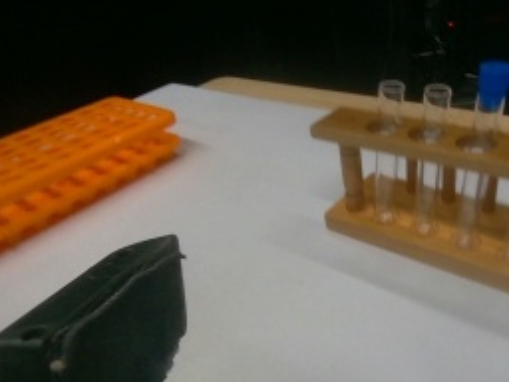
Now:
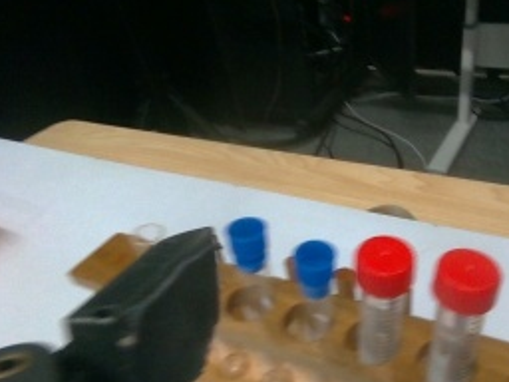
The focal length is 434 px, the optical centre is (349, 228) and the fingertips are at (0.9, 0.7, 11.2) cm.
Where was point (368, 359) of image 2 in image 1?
out of view
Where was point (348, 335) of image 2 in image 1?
out of view
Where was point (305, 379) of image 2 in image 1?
[492, 239]
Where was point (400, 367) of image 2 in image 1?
out of view
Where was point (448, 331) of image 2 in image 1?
out of view
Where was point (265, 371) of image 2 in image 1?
[452, 233]
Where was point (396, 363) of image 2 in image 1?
out of view
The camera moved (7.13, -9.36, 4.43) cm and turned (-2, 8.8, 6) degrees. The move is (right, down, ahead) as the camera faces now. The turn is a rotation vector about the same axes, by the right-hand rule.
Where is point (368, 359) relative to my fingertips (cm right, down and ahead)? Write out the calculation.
Match in image 1: out of view, so can't triangulate
Depth ≈ 16.7 cm
Right of the camera = (x - centre x) · depth / focal length = (368 - 349) · 16.7 / 434 = 0.7 cm
Down from the camera = (y - centre y) · depth / focal length = (359 - 228) · 16.7 / 434 = 5.0 cm
Offset = (right, down, depth) - fingertips = (0.7, 5.0, 16.7) - (0.9, 0.7, 11.2) = (-0.2, 4.3, 5.5) cm
Would the fingertips close on that exact spot? no
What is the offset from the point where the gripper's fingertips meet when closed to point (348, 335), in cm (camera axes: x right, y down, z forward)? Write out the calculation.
Match in image 1: out of view, so can't triangulate
Depth ≈ 17.9 cm
Right of the camera = (x - centre x) · depth / focal length = (348 - 349) · 17.9 / 434 = 0.0 cm
Down from the camera = (y - centre y) · depth / focal length = (335 - 228) · 17.9 / 434 = 4.4 cm
Offset = (right, down, depth) - fingertips = (0.0, 4.4, 17.9) - (0.9, 0.7, 11.2) = (-0.9, 3.7, 6.7) cm
Would the fingertips close on that exact spot? no
